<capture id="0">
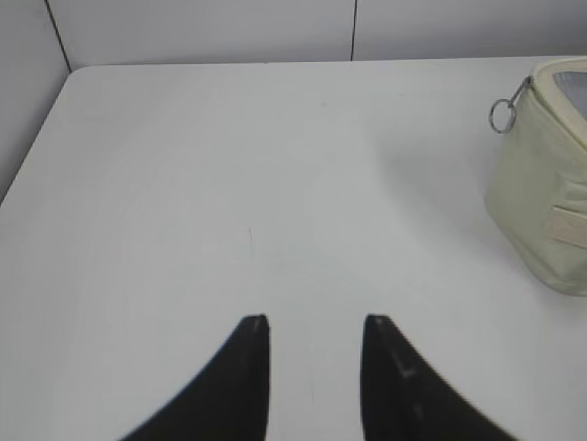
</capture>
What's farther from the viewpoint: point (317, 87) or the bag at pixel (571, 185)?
Point (317, 87)

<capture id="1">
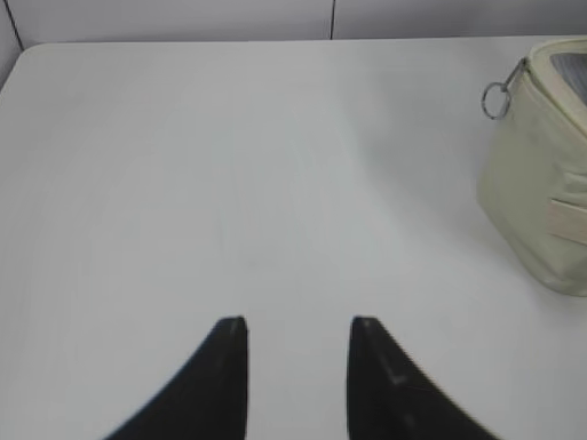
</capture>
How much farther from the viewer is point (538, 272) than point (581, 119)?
~89 millimeters

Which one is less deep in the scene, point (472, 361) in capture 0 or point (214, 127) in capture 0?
Point (472, 361) in capture 0

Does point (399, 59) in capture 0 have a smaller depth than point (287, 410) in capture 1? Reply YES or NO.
NO

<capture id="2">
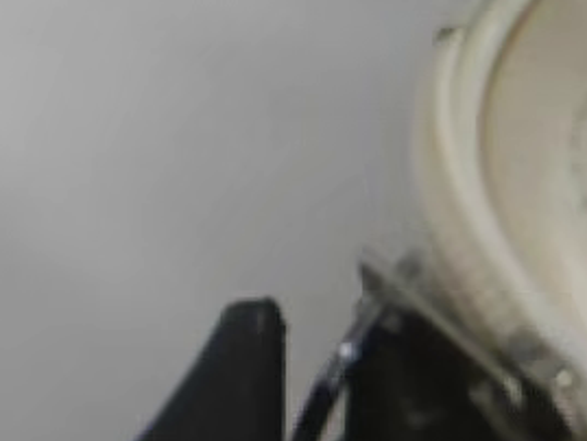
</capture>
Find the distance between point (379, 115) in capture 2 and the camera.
~244 millimeters

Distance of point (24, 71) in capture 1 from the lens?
~638 millimeters

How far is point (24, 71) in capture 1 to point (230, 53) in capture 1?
~236 millimeters

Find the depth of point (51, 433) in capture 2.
~210 millimeters

